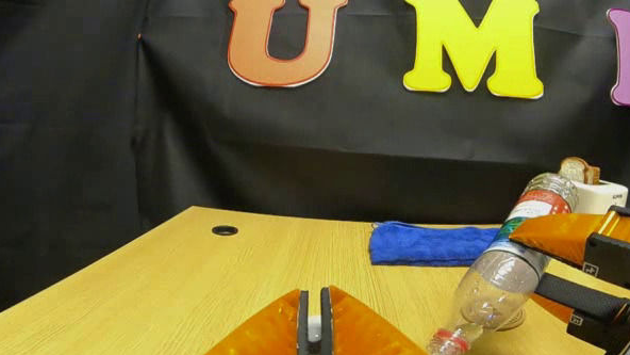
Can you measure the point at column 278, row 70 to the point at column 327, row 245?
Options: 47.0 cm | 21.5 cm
47.0 cm
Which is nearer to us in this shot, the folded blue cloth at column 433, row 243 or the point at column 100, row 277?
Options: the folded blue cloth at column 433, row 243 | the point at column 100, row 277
the point at column 100, row 277
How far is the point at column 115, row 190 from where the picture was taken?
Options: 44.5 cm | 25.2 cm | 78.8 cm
78.8 cm
